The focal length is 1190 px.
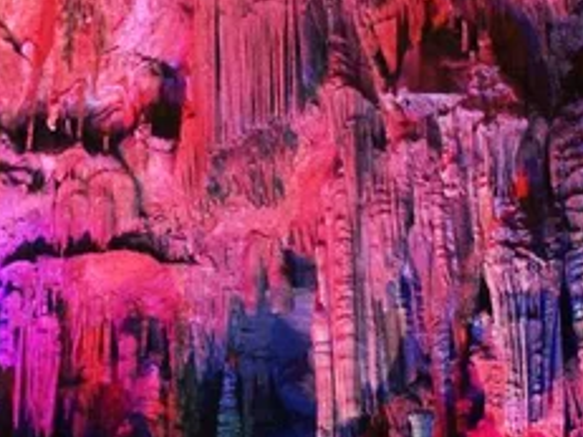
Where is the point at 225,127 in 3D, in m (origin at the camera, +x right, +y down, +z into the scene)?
(-0.72, -0.99, 12.98)

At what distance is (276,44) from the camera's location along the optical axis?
12.8 metres

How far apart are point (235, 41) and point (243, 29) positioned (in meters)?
0.16

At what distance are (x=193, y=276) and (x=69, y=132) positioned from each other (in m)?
2.29

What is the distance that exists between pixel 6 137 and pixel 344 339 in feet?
15.2

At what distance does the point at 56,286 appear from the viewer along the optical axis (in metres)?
14.1

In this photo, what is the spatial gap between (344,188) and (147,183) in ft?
8.46

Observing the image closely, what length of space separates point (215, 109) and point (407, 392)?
12.1 feet

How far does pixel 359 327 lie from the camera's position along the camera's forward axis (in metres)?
12.3

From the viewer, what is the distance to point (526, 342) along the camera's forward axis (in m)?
11.1

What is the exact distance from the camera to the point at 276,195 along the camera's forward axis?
45.5ft

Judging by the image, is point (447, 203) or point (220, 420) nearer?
point (447, 203)

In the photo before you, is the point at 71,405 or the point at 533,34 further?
the point at 71,405

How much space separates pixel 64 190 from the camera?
13.9 metres

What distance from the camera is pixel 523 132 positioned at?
1172cm

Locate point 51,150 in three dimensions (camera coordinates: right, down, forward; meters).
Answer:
(-2.79, -0.79, 13.75)

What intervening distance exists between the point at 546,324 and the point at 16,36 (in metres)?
6.68

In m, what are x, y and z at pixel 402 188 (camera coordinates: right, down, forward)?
(1.12, -0.31, 12.27)

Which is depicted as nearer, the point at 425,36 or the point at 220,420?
the point at 425,36

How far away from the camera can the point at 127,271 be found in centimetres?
1421

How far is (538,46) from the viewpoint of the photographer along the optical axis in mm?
12016
